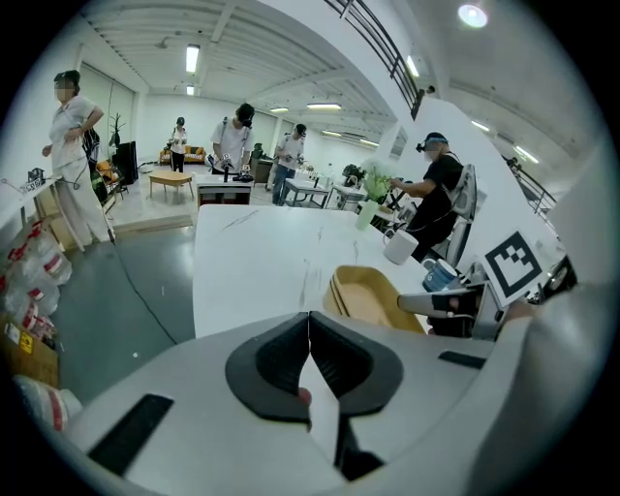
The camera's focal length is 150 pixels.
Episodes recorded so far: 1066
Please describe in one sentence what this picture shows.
The picture shows a wide-angle view from a gripper over a white table in a bright indoor space, where several people are standing or working at tables in the background.
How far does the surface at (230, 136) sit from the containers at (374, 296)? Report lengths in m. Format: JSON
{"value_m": 1.94}
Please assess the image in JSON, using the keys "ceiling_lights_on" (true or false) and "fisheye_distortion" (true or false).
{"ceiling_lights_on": true, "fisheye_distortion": true}
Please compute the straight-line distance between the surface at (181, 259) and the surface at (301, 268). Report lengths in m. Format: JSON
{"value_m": 1.42}
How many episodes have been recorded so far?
1066 episodes
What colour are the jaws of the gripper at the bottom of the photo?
The gripper jaws are black.
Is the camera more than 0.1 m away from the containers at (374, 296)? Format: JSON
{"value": true}
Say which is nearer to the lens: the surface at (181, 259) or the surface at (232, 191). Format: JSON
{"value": "surface at (181, 259)"}
